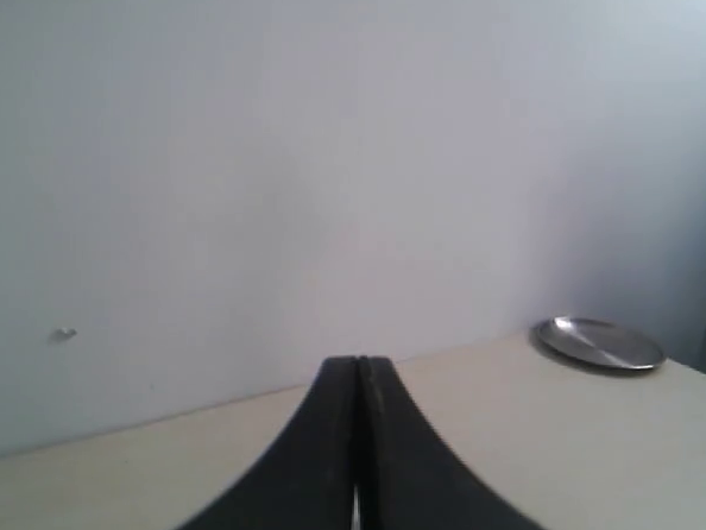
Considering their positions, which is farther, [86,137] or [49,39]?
[86,137]

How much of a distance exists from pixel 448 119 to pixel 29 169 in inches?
19.74

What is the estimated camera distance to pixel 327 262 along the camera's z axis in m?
0.766

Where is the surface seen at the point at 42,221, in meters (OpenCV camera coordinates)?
(-0.308, -0.043, 0.585)

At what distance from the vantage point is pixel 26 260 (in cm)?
58.8

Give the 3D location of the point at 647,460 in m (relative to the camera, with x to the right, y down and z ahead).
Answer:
(0.335, 0.222, 0.681)

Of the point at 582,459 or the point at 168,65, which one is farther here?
the point at 582,459

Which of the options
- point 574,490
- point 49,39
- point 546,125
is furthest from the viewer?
point 546,125

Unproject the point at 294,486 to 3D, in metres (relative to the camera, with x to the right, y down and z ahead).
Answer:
(-0.007, 0.027, 0.072)

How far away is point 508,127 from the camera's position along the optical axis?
2.744 ft

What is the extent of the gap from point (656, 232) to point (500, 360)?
0.424 meters

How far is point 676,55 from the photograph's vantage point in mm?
946

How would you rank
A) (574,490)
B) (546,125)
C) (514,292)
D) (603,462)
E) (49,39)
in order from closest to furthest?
(49,39) < (574,490) < (603,462) < (546,125) < (514,292)

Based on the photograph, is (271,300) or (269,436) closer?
(269,436)

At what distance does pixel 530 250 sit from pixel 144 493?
658 mm

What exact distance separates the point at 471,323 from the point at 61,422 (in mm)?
589

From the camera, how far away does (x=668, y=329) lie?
121.1 cm

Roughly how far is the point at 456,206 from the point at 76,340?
51.8cm

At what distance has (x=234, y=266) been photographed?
27.62 inches

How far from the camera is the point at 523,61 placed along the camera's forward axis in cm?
80.9

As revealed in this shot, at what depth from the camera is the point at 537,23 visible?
798 mm

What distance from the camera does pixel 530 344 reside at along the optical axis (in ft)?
3.224

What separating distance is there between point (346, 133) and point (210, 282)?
9.58 inches
